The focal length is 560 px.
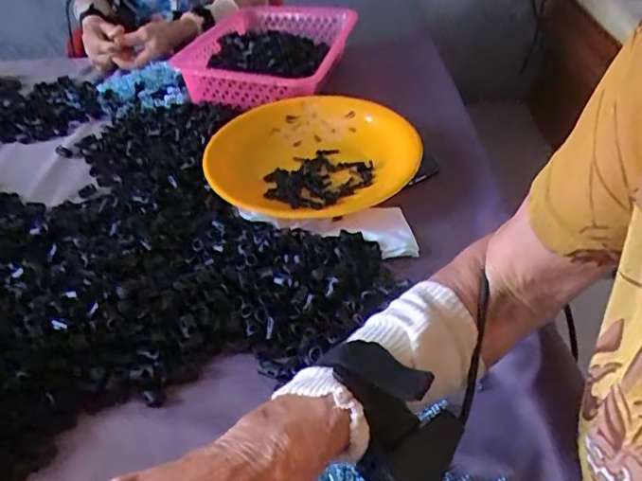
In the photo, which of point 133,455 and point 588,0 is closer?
point 133,455

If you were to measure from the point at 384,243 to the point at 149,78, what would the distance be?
0.52m

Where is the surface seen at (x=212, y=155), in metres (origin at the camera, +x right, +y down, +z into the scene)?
(-0.126, -0.098, 0.654)

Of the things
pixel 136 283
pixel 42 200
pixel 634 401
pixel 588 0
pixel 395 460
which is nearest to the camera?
pixel 634 401

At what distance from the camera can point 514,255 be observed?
33.5 cm

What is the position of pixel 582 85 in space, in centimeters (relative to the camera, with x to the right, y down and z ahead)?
(82.9, -49.0, 178.5)

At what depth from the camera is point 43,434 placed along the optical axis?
15.89 inches

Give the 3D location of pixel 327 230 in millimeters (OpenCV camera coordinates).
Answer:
(6, -10, 571)

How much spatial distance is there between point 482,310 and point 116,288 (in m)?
0.29

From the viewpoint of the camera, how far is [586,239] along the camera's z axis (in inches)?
11.62

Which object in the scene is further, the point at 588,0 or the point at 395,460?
the point at 588,0

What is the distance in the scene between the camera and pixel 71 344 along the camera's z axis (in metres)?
0.43

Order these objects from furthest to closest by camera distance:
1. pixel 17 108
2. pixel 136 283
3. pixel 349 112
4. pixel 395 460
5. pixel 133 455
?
1. pixel 17 108
2. pixel 349 112
3. pixel 136 283
4. pixel 133 455
5. pixel 395 460

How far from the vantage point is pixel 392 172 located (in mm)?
650

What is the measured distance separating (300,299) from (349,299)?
0.04 meters

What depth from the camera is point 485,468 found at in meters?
0.38

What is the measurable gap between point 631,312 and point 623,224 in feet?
0.14

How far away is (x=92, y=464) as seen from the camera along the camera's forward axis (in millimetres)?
401

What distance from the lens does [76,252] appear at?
0.51m

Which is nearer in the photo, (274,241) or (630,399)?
(630,399)

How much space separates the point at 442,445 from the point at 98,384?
0.863 feet

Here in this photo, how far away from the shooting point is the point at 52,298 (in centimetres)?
44.9

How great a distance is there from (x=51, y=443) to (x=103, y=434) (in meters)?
0.04
